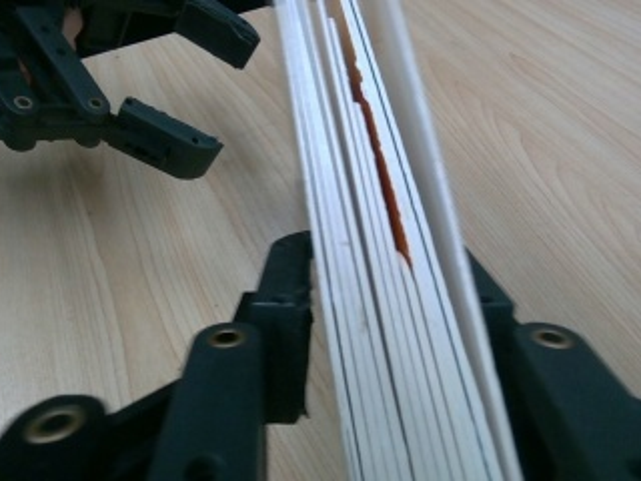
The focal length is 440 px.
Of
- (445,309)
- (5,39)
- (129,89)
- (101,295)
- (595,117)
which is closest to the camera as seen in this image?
(445,309)

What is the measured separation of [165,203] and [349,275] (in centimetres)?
18.8

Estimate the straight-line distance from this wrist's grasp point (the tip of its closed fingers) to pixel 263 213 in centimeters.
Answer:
12.9

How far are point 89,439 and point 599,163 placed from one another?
0.894ft

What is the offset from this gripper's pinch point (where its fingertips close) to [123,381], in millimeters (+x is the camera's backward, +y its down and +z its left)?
(-70, 53, 93)

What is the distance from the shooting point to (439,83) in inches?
11.49

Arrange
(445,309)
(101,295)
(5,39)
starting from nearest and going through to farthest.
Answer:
(445,309), (5,39), (101,295)

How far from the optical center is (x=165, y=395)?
65 mm

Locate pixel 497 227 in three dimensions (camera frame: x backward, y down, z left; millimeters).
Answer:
(-219, -7, -90)

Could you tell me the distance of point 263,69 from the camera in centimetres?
31.3

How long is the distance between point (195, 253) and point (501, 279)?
0.489 feet

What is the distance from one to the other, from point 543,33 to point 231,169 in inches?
10.16

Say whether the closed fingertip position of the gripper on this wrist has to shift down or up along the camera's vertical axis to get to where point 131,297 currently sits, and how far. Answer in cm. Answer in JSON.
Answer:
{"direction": "down", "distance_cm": 2.1}

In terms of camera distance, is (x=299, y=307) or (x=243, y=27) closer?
(x=299, y=307)

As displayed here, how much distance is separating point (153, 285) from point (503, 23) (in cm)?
31.8

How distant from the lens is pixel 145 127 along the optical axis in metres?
0.162

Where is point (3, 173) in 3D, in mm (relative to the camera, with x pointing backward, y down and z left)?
(-264, -41, 192)

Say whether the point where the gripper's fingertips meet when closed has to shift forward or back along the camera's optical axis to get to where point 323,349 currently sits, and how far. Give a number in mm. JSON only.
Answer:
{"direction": "forward", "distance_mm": 74}

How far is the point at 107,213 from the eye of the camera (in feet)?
0.784

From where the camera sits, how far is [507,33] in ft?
1.067

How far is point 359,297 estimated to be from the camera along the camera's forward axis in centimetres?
7.6

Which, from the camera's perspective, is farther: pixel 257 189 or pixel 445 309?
pixel 257 189

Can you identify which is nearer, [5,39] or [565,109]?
[5,39]

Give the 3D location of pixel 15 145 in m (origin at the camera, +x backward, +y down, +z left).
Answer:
(-0.148, -0.032, 0.104)

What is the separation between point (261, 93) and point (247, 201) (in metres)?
0.097

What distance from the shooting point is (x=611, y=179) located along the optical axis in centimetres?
23.4

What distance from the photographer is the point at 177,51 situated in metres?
0.335
